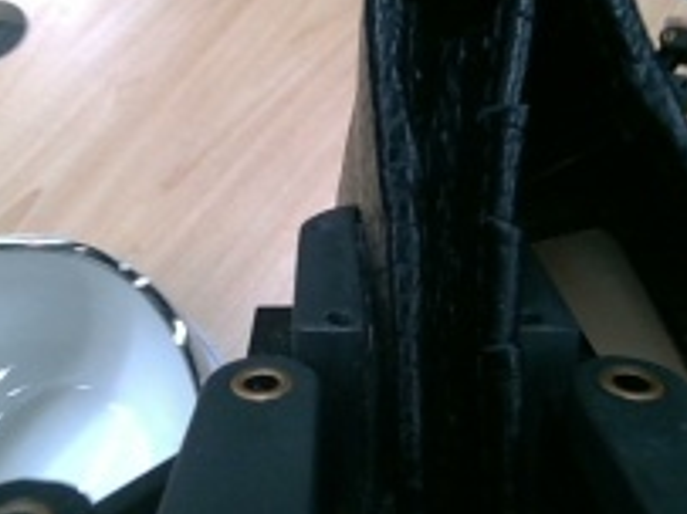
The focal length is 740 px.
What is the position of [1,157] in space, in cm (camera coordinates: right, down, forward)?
(-17.6, -5.1, 37.2)

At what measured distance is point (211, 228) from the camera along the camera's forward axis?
1.170 ft

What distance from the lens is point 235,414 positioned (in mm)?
68

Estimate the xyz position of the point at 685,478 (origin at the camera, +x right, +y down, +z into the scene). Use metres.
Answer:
(0.027, 0.018, 0.060)

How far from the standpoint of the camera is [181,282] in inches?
13.52

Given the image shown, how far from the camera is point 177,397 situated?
282mm

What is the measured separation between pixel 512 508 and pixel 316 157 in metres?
0.31

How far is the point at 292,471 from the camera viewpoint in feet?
0.20

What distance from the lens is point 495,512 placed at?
7.6cm

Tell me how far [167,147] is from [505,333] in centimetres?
32.6

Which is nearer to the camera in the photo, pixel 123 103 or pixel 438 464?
pixel 438 464

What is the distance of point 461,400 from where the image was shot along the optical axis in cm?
7.9

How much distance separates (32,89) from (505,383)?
381 millimetres

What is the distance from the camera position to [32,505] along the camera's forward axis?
0.204ft

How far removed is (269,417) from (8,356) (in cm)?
23.9

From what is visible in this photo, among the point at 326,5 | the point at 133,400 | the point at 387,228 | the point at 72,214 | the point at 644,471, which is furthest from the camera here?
the point at 326,5

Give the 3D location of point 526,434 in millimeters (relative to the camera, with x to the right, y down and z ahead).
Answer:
(19, 19, 79)

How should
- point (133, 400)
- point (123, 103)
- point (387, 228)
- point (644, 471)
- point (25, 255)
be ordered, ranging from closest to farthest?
point (644, 471)
point (387, 228)
point (25, 255)
point (133, 400)
point (123, 103)

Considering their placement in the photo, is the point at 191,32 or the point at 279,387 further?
the point at 191,32

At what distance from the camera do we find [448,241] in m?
0.09

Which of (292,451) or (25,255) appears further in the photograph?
(25,255)

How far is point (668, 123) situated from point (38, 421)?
272 millimetres

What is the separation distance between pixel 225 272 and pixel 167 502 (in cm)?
29.1
